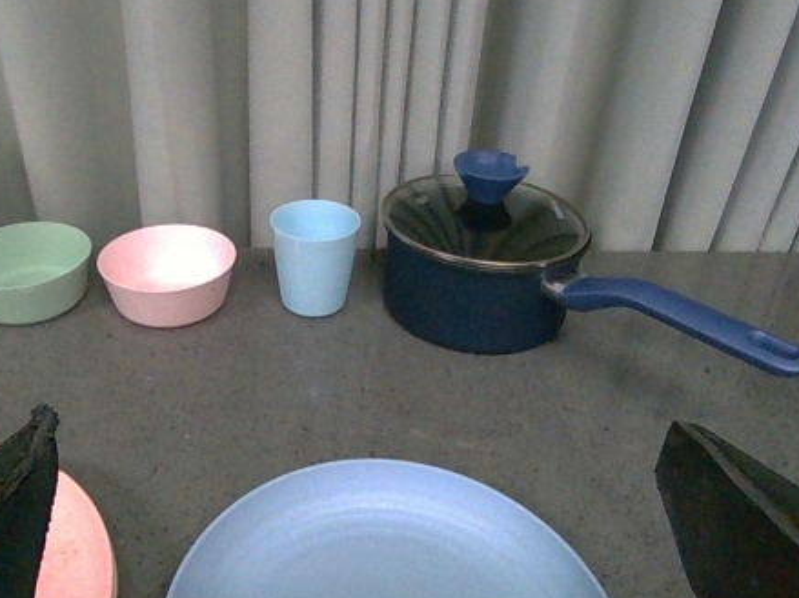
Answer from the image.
Q1. How much should the claw move across and up or down to aim at the light blue plate at <363, 580>?
Options: 29mm to the right, 267mm down | 29mm to the left, 267mm up | 29mm to the right, 267mm up | 29mm to the left, 267mm down
A1. 29mm to the right, 267mm down

Q2. fingertips to the light blue plate at <363, 580>, forward component along the gripper's axis only?
Options: 181mm | 94mm | 347mm | 49mm
A2. 181mm

